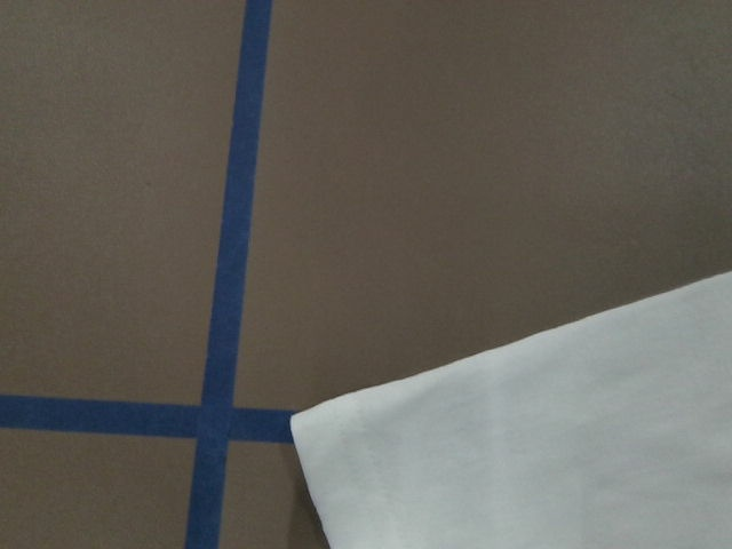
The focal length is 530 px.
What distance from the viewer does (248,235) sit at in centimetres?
17.7

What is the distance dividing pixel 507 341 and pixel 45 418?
14.5 cm

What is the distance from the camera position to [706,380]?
170 millimetres

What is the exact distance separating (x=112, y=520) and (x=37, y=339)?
61 millimetres

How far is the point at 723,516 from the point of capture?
0.524 ft

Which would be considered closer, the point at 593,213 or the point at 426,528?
the point at 426,528

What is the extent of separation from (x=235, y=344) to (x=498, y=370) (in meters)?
0.083

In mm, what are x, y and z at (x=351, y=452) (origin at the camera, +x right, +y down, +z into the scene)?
(-4, 53, 160)

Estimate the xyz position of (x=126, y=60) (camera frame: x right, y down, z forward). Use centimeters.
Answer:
(-8.6, -7.8, 19.1)

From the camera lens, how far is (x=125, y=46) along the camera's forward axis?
0.192 metres

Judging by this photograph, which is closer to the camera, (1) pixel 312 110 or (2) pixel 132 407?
(2) pixel 132 407

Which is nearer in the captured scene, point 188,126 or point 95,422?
point 95,422

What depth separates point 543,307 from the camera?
0.174 metres

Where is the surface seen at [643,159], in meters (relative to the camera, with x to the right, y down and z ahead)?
(0.098, -0.042, 0.188)

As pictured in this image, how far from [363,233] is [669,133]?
4.62 inches

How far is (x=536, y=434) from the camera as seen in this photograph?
164 millimetres

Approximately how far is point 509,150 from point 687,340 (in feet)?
0.283

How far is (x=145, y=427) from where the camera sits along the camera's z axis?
161mm

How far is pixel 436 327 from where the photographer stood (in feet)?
0.563

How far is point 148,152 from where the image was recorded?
7.19 inches

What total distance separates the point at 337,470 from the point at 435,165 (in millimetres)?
105
